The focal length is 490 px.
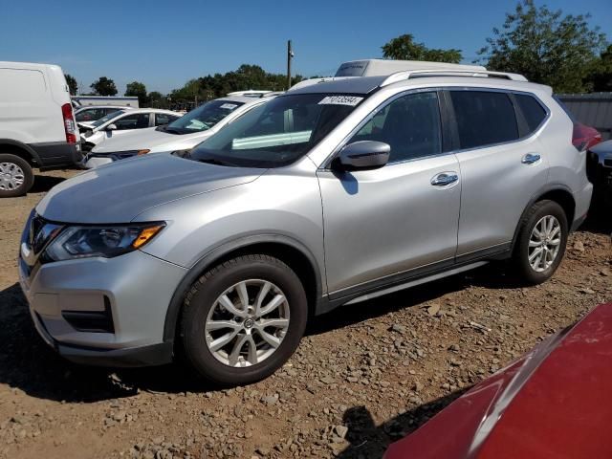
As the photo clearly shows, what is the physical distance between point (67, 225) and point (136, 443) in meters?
1.13

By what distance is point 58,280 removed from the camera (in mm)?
2363

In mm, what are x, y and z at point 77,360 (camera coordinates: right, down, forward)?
(-1120, 646, 2383)

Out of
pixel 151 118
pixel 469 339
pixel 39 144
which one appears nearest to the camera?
pixel 469 339

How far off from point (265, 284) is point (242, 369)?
49 cm

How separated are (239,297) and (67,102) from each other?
7353mm

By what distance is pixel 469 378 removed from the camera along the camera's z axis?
2875 millimetres

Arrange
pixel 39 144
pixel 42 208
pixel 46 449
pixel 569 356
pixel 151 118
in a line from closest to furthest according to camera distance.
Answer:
pixel 569 356 < pixel 46 449 < pixel 42 208 < pixel 39 144 < pixel 151 118

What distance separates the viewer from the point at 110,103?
30.0m

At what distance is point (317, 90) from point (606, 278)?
317cm

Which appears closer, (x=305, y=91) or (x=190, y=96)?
(x=305, y=91)

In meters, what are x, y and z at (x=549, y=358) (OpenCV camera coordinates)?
(0.73, 0.38, 1.45)

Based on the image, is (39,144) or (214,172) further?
(39,144)

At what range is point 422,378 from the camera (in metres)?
2.86

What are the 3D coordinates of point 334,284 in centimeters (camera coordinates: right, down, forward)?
(17, 33, 292)

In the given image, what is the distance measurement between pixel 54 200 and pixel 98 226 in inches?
25.0

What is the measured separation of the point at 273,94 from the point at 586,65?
2191 centimetres

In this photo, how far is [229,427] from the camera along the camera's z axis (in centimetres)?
243

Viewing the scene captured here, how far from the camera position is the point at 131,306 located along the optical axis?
2.31 meters

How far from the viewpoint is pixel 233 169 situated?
283cm

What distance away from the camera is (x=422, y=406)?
8.55ft

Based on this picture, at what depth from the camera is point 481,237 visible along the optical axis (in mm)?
3561
